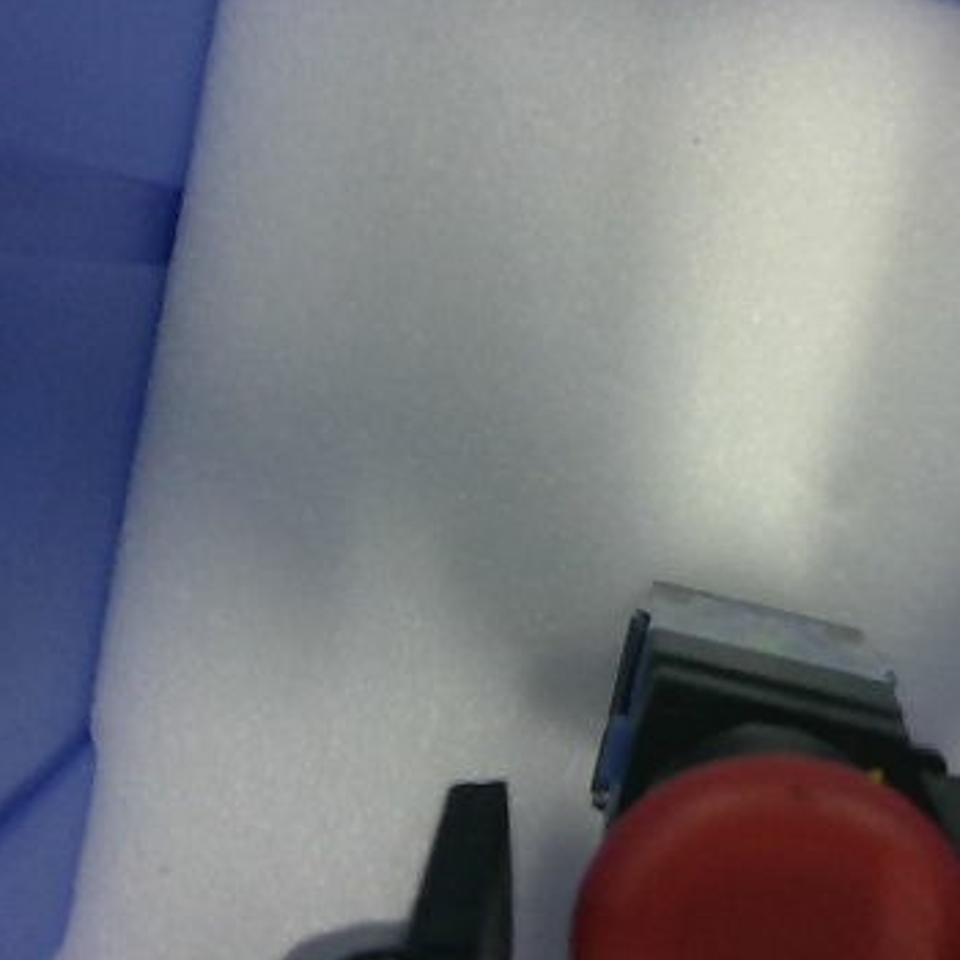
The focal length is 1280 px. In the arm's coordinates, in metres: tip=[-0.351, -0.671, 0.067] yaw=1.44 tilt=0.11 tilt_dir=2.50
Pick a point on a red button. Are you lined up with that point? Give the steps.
Red button: pixel (777, 903)
Where the gripper would land: (708, 848)
Gap right in the picture ~ 0.003 m
Gap up in the picture ~ 0.005 m (measured in the arm's xy plane; from this camera angle, the point appears below the landing spot)
Picture right, in the arm's axes = (cos(yaw), sin(yaw)) = (cos(1.44), sin(1.44)) = (0.130, 0.991)
Picture up, in the arm's axes = (-sin(yaw), cos(yaw)) = (-0.991, 0.130)
Move = gap right * picture right + gap up * picture up = 0.003 * (0.130, 0.991) + 0.005 * (-0.991, 0.130) = (-0.005, 0.004) m
Target = tip + move = (-0.351, -0.671) + (-0.005, 0.004) = (-0.356, -0.667) m
Length of the move = sqrt((-0.005)**2 + 0.004**2) = 0.006 m
Lined up (within 0.02 m)? 0.006 < 0.02, so yes
